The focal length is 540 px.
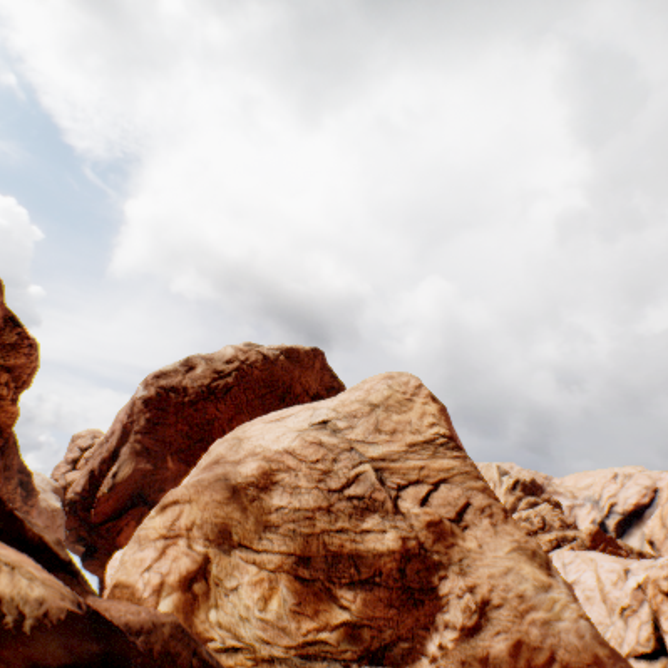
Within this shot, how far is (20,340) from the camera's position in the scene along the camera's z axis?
103 feet

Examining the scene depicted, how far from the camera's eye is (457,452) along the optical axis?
117ft

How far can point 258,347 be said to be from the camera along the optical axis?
60.9m

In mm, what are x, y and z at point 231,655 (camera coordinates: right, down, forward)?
(-4517, 13718, 24534)

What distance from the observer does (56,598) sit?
319 centimetres

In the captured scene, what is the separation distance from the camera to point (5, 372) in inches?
1189

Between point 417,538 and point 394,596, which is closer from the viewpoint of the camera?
point 394,596

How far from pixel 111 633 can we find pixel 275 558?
2571 cm

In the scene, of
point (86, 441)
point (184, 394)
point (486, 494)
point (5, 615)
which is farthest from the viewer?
point (86, 441)

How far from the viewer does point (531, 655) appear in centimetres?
2479

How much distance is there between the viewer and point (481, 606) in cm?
2622

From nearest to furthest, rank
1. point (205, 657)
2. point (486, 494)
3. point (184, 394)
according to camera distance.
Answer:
point (205, 657) → point (486, 494) → point (184, 394)

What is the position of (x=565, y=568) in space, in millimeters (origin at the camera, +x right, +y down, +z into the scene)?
(26566, 26835, 66979)

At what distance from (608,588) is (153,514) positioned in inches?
2005

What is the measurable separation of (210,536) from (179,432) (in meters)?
23.7

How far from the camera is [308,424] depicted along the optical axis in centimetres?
3693

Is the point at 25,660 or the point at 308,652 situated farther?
the point at 308,652

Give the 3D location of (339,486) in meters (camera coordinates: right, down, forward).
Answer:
(0.15, 8.06, 29.94)

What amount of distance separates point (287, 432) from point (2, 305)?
18.1 meters

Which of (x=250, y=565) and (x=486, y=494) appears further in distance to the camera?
(x=486, y=494)

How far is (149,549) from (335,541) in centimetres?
947

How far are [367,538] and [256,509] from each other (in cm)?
585

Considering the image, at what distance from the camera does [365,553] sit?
27.3 m
